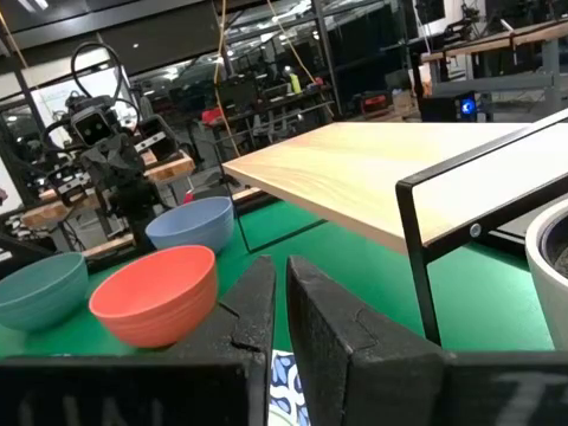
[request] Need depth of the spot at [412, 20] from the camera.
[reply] Looks like 456.4 centimeters.
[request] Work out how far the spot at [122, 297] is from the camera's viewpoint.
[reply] About 46.2 centimeters from the camera.
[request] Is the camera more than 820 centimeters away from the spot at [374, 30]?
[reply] no
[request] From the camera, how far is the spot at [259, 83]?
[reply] About 424.7 centimeters from the camera.
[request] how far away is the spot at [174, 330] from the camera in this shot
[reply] It's about 38.5 centimeters away.
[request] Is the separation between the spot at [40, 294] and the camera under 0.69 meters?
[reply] yes
